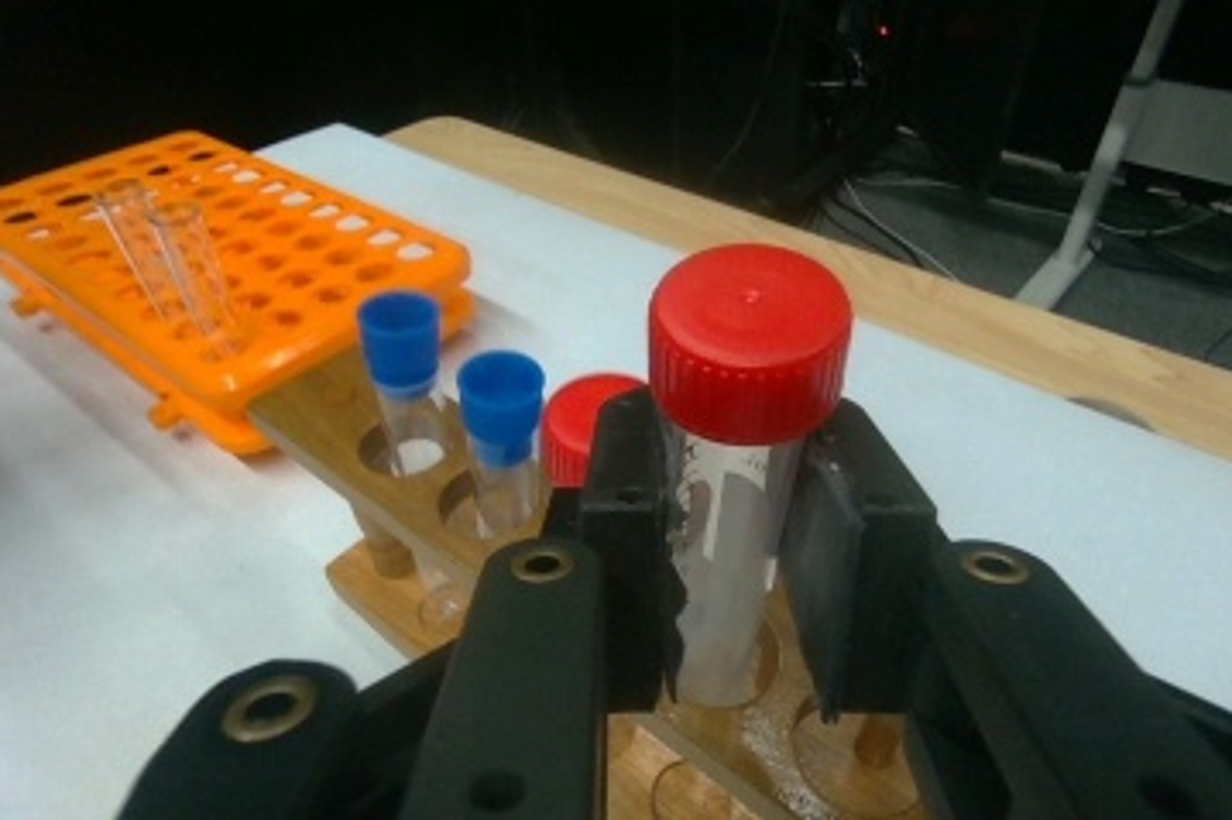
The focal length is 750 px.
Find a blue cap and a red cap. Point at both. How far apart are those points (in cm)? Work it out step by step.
Blue cap: at (502, 379), depth ~ 14.0 cm
Red cap: at (749, 317), depth ~ 7.3 cm
Difference across the image ~ 3.8 cm
Depth difference = 14.0 - 7.3 = 6.7 cm
Total distance = sqrt(difference across the image**2 + depth difference**2) = sqrt(3.8**2 + 6.7**2) = 7.7 cm
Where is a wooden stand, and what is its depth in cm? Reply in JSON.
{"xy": [749, 763], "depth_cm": 12.1}
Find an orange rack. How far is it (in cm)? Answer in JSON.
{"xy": [317, 248], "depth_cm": 34.1}
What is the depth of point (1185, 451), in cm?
29.3
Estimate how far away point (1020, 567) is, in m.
0.069
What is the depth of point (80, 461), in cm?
29.6
